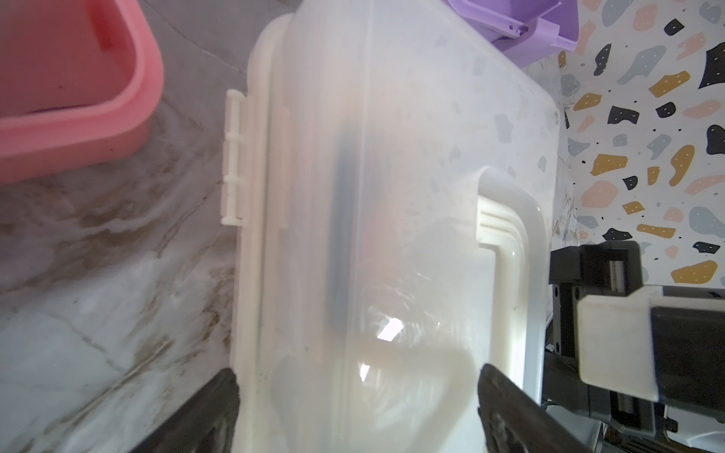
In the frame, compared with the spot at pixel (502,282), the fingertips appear lower.
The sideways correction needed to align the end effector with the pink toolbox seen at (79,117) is 0.081 m to the left.
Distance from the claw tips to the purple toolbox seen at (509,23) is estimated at 0.270 m.
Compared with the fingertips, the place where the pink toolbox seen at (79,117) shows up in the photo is higher.
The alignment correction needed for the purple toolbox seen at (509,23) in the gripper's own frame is 0.124 m to the right and 0.138 m up.
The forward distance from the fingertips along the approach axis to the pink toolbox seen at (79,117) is 0.018 m.
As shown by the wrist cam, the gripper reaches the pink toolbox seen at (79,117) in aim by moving up.
